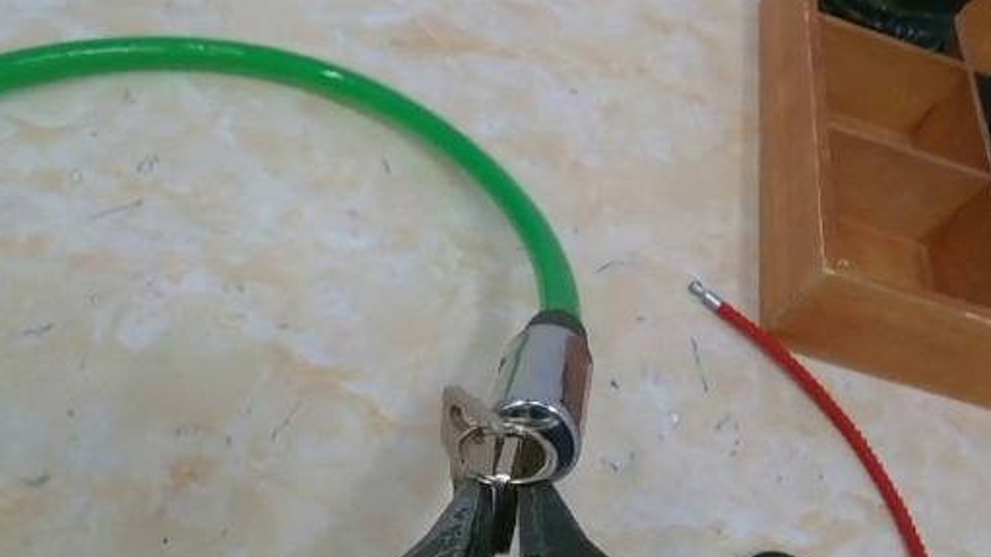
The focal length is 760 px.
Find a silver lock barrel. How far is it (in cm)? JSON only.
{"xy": [542, 387], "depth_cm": 15.5}
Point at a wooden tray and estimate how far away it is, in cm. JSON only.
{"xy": [869, 251], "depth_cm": 35.6}
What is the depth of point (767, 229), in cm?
34.1
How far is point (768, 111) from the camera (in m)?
0.38
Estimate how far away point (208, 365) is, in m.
0.25
